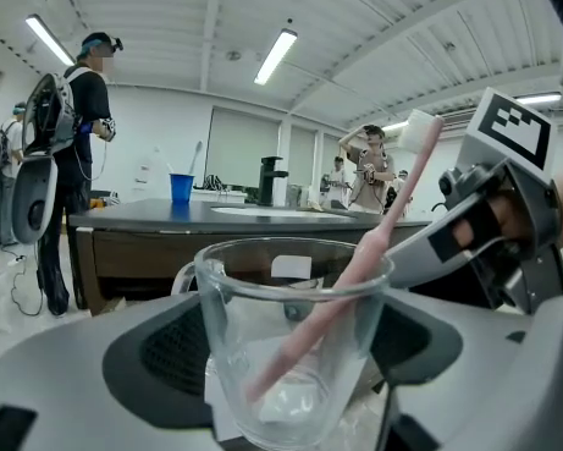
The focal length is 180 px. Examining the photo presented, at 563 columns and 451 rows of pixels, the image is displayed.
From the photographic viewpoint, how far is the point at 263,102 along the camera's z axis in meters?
3.35

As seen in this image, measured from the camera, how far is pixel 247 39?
1.73m

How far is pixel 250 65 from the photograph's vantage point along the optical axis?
2315 mm

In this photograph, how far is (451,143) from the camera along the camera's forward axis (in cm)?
308.8

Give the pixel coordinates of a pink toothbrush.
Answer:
(345,285)

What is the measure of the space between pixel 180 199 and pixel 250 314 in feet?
1.58

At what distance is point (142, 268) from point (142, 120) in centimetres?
402.4

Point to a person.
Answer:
(75,153)

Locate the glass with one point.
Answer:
(292, 348)

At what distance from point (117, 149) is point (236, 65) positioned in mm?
2614

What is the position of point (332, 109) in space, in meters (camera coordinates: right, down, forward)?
(1.176, -2.623, 3.616)

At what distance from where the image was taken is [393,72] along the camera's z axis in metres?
2.03

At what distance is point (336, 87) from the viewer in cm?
274.4

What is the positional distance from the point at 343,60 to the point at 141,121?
3678 millimetres

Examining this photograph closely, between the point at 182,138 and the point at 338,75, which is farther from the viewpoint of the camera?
the point at 182,138

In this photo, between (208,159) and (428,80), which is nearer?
(428,80)

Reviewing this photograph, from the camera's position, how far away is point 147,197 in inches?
109.42

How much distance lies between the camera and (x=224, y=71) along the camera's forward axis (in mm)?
2466

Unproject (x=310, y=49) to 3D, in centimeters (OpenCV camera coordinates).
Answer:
(40.5, -242.0, 187.1)
